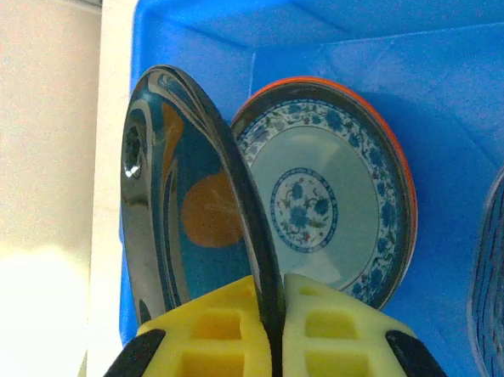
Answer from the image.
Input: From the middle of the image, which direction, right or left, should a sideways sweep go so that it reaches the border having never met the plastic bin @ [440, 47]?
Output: Left.
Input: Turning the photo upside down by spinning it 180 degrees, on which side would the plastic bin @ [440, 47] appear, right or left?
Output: Left.
